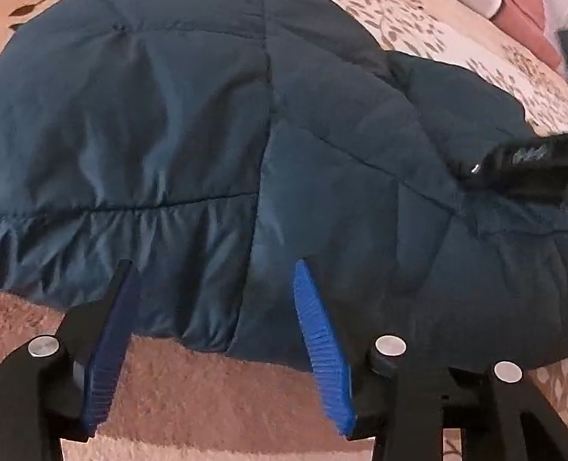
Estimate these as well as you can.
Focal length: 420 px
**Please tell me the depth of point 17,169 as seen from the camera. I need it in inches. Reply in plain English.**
It's about 4.3 inches away.

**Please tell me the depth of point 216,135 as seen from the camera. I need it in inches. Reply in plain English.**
Looks like 5.9 inches.

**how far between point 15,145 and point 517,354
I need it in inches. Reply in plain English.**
roughly 11.3 inches

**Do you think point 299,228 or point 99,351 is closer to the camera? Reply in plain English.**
Point 99,351 sits closer.

